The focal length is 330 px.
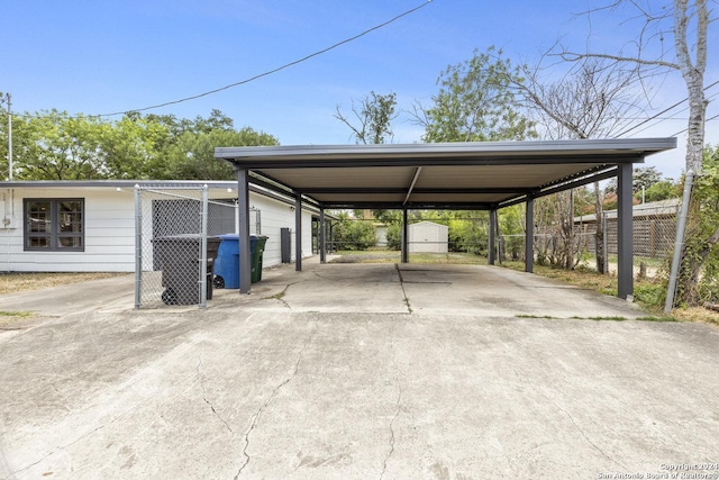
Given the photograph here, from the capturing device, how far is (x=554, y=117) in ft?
35.3

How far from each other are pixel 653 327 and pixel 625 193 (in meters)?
2.66

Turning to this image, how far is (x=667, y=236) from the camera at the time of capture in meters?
5.61

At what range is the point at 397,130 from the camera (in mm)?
25812

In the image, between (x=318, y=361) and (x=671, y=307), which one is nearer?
(x=318, y=361)

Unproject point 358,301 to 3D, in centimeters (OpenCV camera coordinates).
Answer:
(-1, 107, 573)

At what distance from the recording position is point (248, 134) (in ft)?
82.8

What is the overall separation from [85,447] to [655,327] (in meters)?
5.88

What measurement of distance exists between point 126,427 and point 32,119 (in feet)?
87.1

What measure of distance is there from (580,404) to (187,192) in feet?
38.0

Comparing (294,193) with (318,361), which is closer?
(318,361)

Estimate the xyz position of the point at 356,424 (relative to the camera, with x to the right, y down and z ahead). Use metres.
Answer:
(-0.02, 1.21, 2.16)

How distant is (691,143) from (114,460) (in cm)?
791

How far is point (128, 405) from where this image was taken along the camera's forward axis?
2420 mm

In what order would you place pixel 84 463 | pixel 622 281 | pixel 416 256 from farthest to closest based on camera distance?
1. pixel 416 256
2. pixel 622 281
3. pixel 84 463

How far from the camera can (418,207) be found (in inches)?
542

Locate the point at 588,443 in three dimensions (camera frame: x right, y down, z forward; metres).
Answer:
(1.35, 1.20, 1.95)

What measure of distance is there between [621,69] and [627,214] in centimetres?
558

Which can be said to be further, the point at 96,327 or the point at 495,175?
the point at 495,175

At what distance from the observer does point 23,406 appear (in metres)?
2.41

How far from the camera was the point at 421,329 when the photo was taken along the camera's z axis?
13.5 feet

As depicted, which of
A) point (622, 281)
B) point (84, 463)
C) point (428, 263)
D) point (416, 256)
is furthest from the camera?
point (416, 256)

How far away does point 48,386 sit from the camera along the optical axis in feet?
8.97
